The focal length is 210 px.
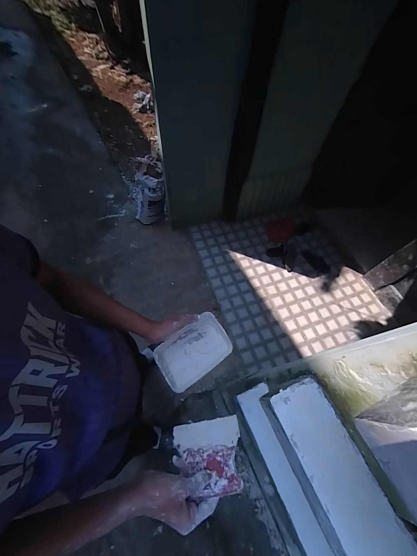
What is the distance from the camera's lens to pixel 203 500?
356 millimetres

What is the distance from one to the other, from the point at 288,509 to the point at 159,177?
1.861 meters

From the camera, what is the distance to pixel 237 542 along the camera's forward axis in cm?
103.3

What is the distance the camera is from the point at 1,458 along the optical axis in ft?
0.771

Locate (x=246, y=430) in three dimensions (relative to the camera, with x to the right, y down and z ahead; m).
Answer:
(0.138, 0.557, 0.783)

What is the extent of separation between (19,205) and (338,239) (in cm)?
279.0

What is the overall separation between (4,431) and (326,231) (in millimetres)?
2223

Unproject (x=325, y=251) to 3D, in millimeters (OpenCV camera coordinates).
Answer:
(1040, -241, 1911)

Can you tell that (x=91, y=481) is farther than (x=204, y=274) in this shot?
No

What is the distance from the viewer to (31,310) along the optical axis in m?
0.289

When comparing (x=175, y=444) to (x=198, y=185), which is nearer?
(x=175, y=444)

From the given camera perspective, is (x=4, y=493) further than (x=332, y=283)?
No

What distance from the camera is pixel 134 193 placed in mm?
2178

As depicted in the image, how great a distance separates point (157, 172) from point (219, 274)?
0.950 metres

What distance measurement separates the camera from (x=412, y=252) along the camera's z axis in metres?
1.400

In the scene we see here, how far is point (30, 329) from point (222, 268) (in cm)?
157.5

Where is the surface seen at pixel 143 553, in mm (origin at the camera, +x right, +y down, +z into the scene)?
(-308, 1302, 1013)

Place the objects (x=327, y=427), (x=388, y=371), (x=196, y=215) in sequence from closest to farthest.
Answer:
(x=388, y=371)
(x=327, y=427)
(x=196, y=215)

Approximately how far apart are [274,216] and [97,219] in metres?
1.655

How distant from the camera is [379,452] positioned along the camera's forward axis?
0.503ft

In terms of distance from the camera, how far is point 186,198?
185.2cm

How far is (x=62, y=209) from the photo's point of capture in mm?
1887

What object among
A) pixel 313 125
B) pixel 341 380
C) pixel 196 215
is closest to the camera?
pixel 341 380
